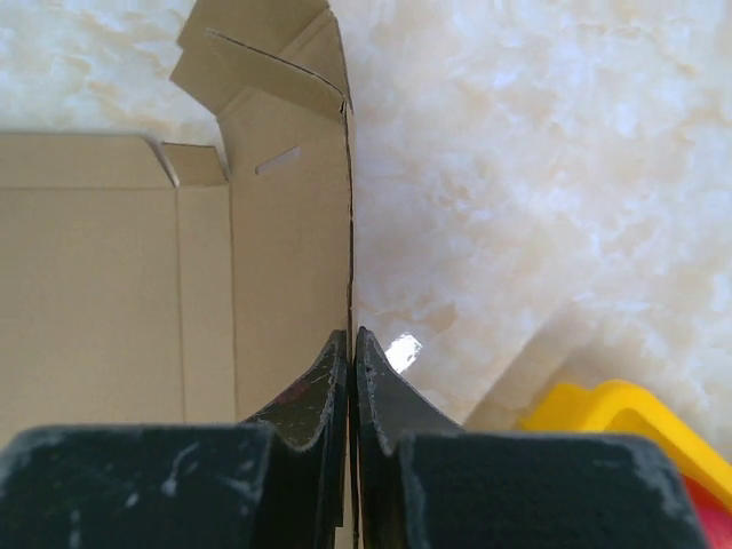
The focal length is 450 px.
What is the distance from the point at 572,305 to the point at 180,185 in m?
0.24

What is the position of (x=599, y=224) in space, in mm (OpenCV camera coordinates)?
(146, -33, 277)

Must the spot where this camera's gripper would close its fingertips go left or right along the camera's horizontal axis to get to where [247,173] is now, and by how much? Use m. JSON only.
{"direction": "left", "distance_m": 0.055}

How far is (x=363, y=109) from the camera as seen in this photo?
256 mm

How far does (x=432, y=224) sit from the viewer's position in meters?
0.27

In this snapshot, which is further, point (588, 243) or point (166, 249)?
point (588, 243)

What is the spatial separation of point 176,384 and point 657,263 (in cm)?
29.9

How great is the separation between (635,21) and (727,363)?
0.747 feet

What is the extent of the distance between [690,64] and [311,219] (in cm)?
27.0

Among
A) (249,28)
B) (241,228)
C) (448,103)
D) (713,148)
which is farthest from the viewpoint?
(713,148)

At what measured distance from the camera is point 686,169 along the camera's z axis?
28.2cm

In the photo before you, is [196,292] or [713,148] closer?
[196,292]

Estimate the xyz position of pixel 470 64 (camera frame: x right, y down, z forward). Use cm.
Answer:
(6.2, -12.6, 26.2)

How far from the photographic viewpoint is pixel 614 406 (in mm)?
217

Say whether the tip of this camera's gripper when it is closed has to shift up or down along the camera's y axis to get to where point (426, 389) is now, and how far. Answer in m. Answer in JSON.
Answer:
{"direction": "down", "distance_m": 0.047}

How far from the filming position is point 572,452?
1.29 inches

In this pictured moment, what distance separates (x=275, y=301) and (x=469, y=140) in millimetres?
150

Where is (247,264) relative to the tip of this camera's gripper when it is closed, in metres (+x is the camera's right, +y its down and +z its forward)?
(-0.057, -0.027, 0.080)

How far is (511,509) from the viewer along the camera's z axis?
0.03 meters

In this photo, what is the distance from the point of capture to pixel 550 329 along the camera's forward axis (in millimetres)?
277

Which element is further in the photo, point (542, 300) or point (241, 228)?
point (542, 300)

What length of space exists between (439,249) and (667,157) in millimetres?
159

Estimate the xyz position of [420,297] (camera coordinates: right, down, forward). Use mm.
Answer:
(32, 12, 267)

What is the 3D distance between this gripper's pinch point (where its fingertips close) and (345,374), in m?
0.04

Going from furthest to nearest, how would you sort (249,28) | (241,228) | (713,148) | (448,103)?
(713,148)
(448,103)
(241,228)
(249,28)

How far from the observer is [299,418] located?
0.08 metres

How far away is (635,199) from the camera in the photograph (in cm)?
27.9
